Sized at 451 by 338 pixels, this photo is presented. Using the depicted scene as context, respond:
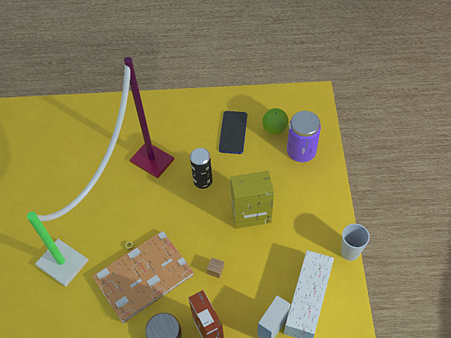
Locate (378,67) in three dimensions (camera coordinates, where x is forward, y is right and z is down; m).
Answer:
(2.898, 0.728, -0.486)

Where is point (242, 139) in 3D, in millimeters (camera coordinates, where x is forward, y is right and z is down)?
(1755, 50, -85)

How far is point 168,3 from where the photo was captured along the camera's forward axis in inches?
124.63

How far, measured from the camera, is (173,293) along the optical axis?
1.52 meters

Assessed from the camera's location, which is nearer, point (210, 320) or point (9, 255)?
point (210, 320)

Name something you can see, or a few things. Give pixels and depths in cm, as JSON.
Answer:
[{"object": "box", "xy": [309, 296], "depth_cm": 143.8}]

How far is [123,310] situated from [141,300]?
50 millimetres

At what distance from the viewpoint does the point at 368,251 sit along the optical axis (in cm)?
240.1

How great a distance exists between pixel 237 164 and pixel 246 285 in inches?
14.24

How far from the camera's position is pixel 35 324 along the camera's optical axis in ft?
4.90

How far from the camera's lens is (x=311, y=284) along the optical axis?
1453 millimetres

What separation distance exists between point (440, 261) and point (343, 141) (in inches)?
25.91

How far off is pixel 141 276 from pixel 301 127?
56.7cm

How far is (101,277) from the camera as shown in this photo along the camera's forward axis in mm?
1532

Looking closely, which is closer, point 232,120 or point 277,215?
point 277,215

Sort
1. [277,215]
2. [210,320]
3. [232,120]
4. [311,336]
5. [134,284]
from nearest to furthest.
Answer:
[210,320] → [311,336] → [134,284] → [277,215] → [232,120]

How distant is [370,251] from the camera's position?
240.0cm

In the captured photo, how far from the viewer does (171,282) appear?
1521 millimetres
